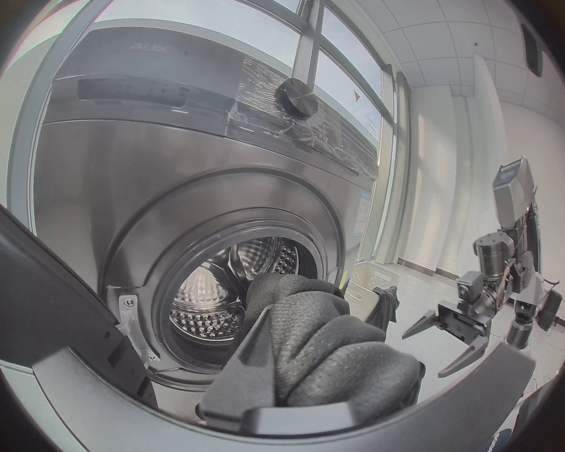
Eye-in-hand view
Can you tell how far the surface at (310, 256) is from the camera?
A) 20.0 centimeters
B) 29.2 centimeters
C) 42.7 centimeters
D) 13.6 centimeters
B

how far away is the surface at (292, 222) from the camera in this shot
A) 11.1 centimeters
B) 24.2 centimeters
B

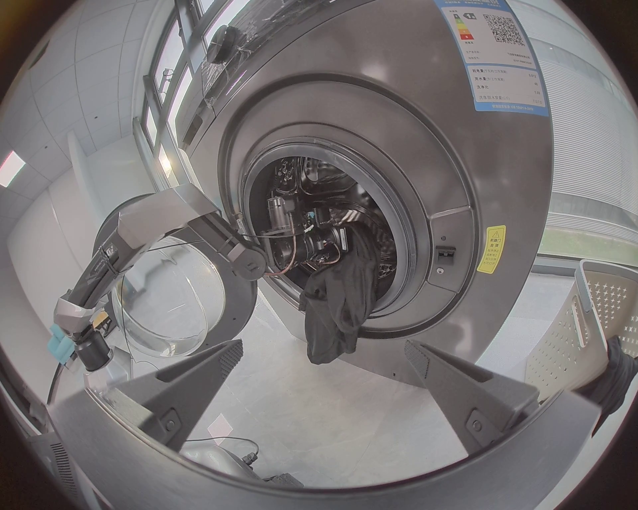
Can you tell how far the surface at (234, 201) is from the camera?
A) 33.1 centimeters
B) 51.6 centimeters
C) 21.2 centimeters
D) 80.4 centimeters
A

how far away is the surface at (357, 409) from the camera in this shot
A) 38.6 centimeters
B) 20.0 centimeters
A

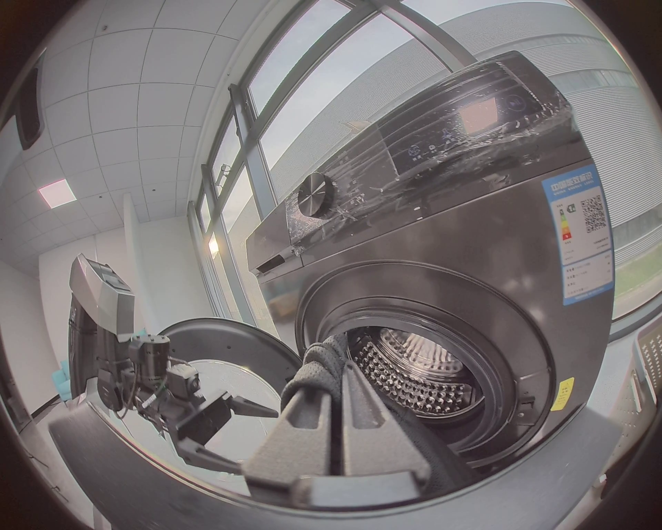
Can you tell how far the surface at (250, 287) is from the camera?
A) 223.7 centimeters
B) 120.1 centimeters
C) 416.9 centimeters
A

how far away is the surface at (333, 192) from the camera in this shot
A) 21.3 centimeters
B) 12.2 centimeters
A

